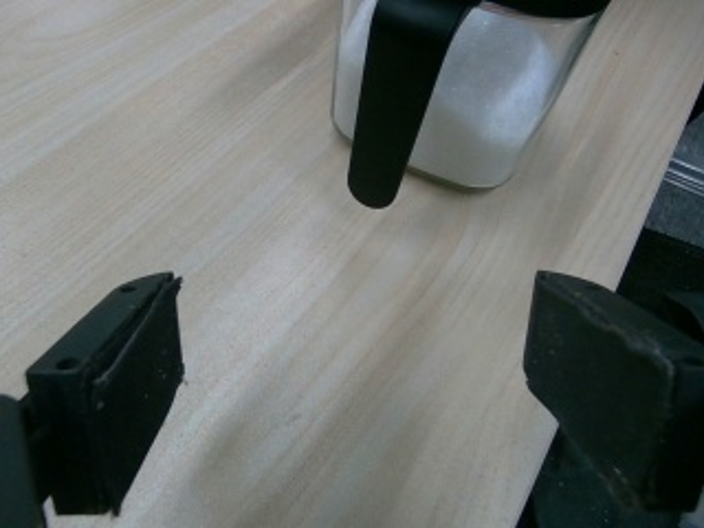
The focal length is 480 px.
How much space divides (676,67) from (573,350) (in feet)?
0.713

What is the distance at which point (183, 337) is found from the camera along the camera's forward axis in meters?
0.136

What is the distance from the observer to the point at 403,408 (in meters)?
0.133

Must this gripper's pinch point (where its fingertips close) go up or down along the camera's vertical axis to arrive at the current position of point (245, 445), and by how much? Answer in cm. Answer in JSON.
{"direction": "down", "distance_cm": 4.0}

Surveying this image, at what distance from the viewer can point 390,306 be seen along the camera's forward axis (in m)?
0.150

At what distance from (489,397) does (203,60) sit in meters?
0.179

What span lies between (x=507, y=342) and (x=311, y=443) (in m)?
0.066

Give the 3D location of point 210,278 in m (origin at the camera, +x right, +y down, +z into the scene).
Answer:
(-0.045, 0.005, 0.148)

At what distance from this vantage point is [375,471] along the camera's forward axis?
0.404 feet

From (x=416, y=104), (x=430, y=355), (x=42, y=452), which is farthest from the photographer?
(x=430, y=355)

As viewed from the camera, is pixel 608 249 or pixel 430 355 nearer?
pixel 430 355

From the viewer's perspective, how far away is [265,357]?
13.6 centimetres

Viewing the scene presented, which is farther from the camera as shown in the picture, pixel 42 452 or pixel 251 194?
pixel 251 194

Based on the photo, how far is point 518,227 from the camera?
17.3 cm

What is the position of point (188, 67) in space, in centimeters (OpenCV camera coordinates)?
(-7.2, -8.6, 20.3)

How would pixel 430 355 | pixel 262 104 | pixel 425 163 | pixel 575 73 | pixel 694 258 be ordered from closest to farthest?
pixel 430 355, pixel 425 163, pixel 262 104, pixel 575 73, pixel 694 258

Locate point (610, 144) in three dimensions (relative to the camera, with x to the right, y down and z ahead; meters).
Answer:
(0.105, -0.049, 0.202)

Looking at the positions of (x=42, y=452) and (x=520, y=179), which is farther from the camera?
(x=520, y=179)

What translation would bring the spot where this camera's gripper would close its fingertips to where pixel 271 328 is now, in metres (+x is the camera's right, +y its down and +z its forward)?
(-0.025, 0.012, 0.027)

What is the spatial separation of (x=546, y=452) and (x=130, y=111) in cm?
18.8

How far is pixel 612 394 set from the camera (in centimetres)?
7.9

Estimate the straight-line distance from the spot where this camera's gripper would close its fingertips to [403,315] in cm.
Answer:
3.8

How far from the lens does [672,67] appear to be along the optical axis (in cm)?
23.8

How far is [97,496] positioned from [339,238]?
0.367 feet

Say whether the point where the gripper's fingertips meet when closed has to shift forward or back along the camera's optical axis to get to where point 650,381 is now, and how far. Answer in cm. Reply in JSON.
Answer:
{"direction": "back", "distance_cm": 4.3}

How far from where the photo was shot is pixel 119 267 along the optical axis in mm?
147

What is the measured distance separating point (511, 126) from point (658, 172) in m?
0.084
